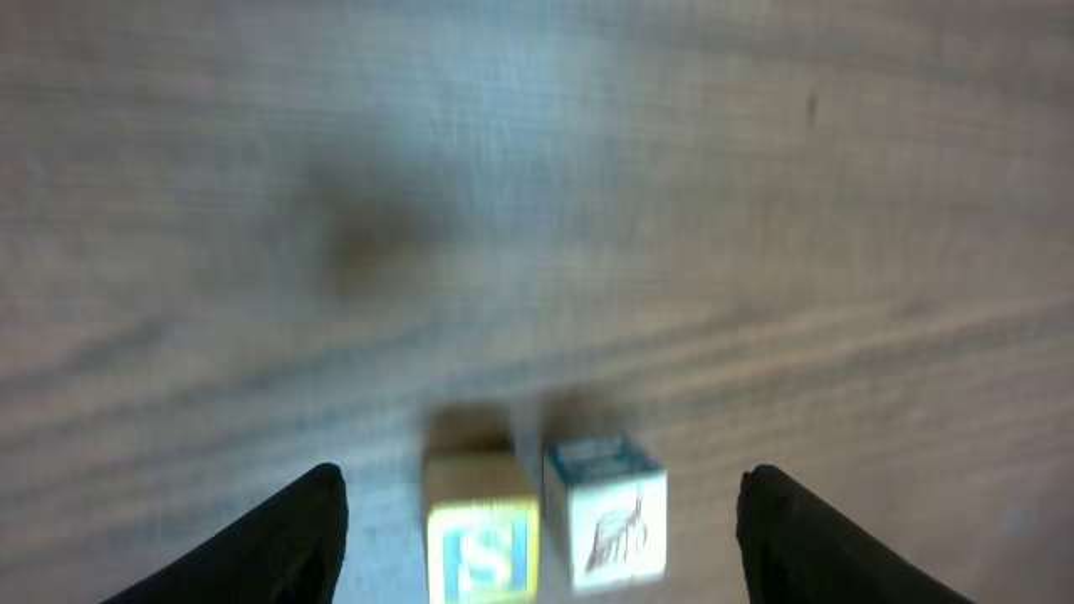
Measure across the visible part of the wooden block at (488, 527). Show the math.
Physical size ≈ 2.9 cm
Opposite edges: (426, 530), (538, 526)
Size in pixels = sqrt((538 - 426)^2 + (530 - 526)^2) = 112 px
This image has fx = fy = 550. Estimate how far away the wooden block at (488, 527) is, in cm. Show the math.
Depth = focal length * physical size / size in pixels = 550 * 2.9 / 112 = 14.2 cm
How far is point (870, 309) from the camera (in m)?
0.20
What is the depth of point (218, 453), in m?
0.15
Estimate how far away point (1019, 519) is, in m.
0.23
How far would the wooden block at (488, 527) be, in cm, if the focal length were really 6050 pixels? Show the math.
Depth = focal length * physical size / size in pixels = 6050 * 2.9 / 112 = 156.7 cm
